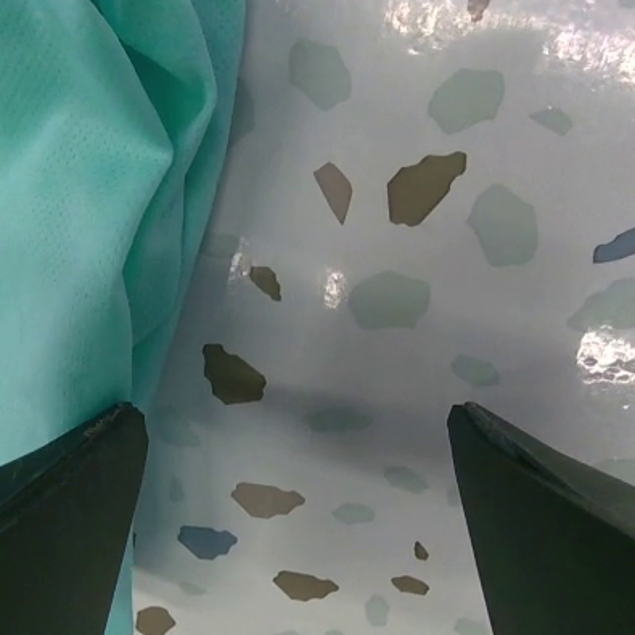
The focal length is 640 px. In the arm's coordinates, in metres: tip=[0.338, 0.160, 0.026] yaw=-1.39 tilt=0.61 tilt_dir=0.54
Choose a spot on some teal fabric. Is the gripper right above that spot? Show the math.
Teal fabric: pixel (4, 121)
Where the gripper would land: (310, 391)
Error right in the picture ≈ -0.056 m
Error up in the picture ≈ 0.066 m
Picture right, in the arm's axes = (cos(yaw), sin(yaw)) = (cos(-1.39), sin(-1.39)) = (0.180, -0.984)
Picture up, in the arm's axes = (-sin(yaw), cos(yaw)) = (0.984, 0.180)
Move = error right × picture right + error up × picture up = -0.056 × (0.180, -0.984) + 0.066 × (0.984, 0.180) = (0.055, 0.067) m
Goal = tip + move = (0.338, 0.160) + (0.055, 0.067) = (0.393, 0.227) m
Distance to move = √(0.055² + 0.067²) = 0.087 m
Lined up (within 0.02 m)? 0.087 ≥ 0.02, so no
